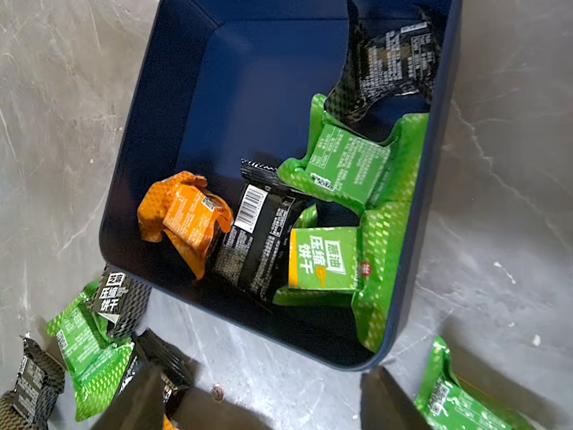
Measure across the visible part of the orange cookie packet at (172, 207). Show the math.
Actual span ≈ 6.0 cm
Endpoints: (148, 190), (216, 239)
Span in pixels = √((216 − 148)² + (239 − 190)²) = 84 px
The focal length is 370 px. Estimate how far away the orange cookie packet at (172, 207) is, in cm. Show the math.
Depth = focal length × actual span ÷ span in pixels = 370 × 6.0 ÷ 84 = 26.4 cm
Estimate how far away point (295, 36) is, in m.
0.266
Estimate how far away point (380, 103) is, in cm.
22.9
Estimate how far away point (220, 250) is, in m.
0.246
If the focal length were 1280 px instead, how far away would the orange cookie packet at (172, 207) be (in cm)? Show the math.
Depth = focal length × actual span ÷ span in pixels = 1280 × 6.0 ÷ 84 = 91.4 cm
